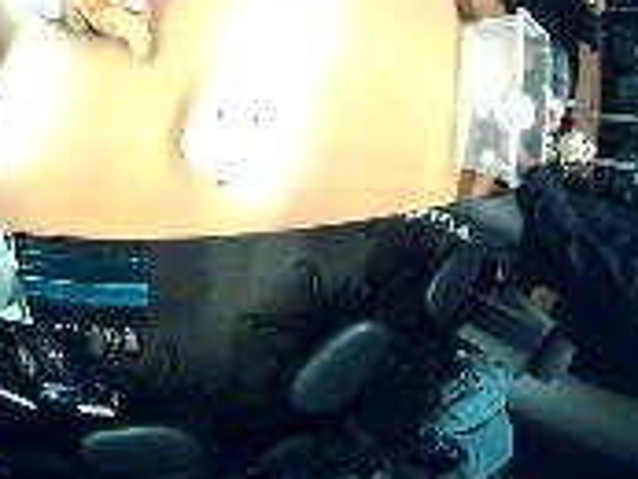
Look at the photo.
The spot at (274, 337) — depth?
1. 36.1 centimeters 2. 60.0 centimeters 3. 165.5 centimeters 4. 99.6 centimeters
3
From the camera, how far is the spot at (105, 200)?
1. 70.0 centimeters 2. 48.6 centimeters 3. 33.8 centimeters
3
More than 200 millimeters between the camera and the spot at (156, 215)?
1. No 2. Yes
2
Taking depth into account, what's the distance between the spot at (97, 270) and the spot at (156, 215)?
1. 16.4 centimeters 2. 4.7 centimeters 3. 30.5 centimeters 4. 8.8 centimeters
1
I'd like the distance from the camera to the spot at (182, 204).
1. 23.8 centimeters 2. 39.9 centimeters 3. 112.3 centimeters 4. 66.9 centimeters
2
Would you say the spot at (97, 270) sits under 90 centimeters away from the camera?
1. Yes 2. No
1
